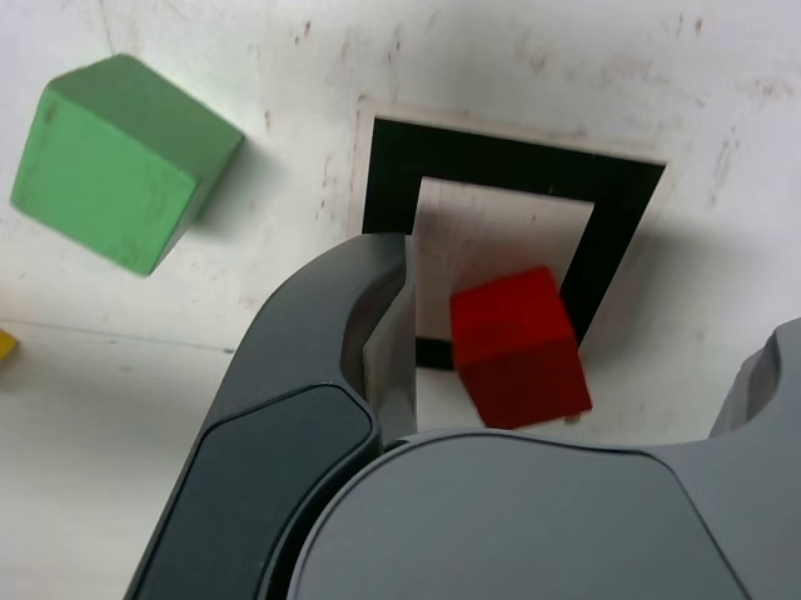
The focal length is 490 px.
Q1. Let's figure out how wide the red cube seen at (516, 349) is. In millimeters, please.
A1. 39 mm

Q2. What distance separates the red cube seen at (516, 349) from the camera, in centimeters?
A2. 16.2 cm

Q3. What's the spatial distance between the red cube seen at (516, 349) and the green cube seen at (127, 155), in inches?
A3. 5.0 in

